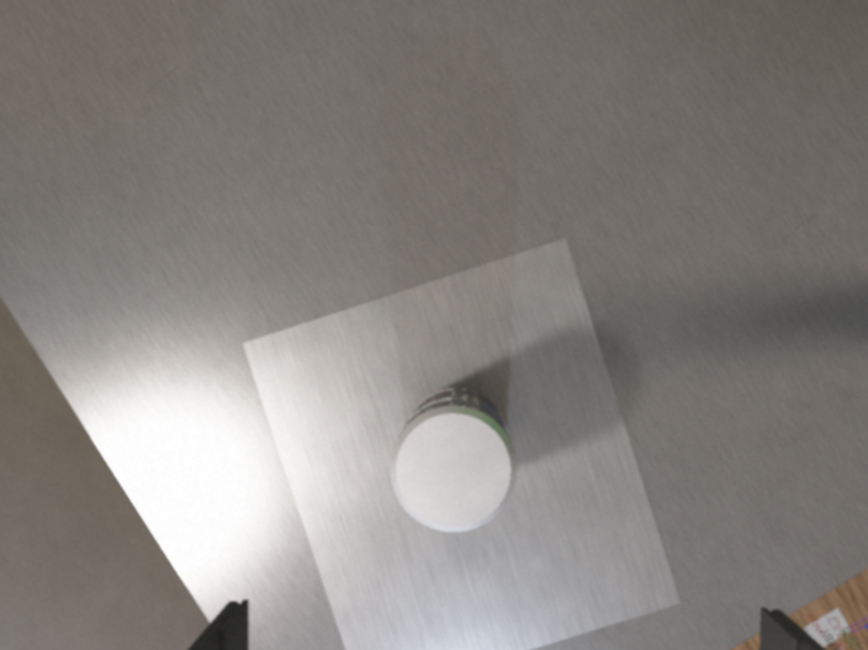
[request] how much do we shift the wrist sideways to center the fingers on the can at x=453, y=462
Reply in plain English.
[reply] For the can at x=453, y=462: 1.3 cm to the left.
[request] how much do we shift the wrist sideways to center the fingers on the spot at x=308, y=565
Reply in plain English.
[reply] For the spot at x=308, y=565: 12.4 cm to the left.
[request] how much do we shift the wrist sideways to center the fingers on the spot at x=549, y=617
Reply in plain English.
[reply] For the spot at x=549, y=617: 5.7 cm to the right.
